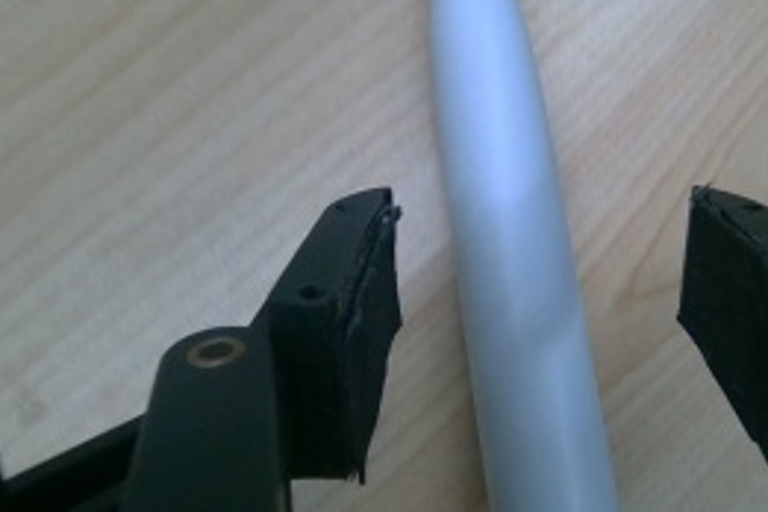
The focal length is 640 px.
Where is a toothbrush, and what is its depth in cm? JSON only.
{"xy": [513, 245], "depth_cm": 13.0}
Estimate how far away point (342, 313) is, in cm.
7.3
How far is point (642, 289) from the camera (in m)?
0.15
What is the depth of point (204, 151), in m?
0.15
